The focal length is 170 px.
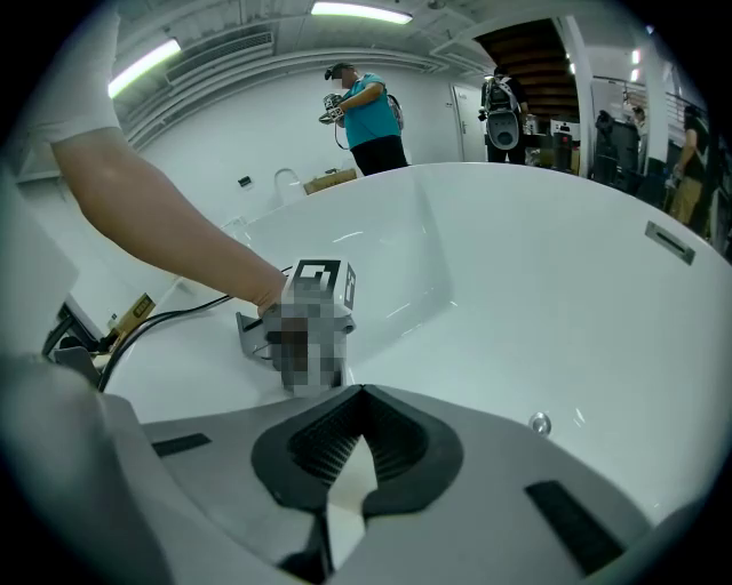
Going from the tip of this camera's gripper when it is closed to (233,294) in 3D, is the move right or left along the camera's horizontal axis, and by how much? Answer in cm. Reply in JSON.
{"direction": "left", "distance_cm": 17.8}

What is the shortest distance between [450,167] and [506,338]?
52.0cm

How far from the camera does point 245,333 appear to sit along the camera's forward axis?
0.634 feet

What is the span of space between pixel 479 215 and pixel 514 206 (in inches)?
3.82

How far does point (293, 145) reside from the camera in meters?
1.827

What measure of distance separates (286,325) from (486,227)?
49.6 centimetres

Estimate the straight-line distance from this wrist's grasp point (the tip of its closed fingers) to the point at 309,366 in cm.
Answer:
8.5

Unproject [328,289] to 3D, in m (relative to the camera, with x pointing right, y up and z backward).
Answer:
(-0.039, 0.010, -0.177)

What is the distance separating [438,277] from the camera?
588 mm

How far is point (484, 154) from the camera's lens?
3.015 meters

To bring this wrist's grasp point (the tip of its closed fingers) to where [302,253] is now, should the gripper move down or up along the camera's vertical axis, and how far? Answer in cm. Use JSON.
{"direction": "up", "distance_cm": 19.4}

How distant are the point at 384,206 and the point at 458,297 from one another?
1.293 ft

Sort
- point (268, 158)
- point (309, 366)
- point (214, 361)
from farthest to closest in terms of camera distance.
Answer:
point (268, 158)
point (214, 361)
point (309, 366)

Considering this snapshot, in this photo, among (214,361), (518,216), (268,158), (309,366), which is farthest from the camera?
(268,158)

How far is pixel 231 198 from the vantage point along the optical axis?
6.006 feet

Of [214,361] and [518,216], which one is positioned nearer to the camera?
[518,216]

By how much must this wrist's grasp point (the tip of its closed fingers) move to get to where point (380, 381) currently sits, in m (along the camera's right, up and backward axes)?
(0.046, -0.174, -0.349)

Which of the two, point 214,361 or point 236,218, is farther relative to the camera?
point 236,218

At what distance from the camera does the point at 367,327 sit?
1.905ft

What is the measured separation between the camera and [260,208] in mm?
2089

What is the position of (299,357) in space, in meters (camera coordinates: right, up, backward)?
(-0.073, -0.062, -0.175)

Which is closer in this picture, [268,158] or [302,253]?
[302,253]

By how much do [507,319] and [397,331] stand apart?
1.080 ft

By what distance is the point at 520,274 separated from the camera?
1.085 ft

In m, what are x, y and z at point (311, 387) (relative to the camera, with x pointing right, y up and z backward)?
(-0.055, -0.088, -0.158)

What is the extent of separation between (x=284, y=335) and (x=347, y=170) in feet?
7.372

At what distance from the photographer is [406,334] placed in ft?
1.789
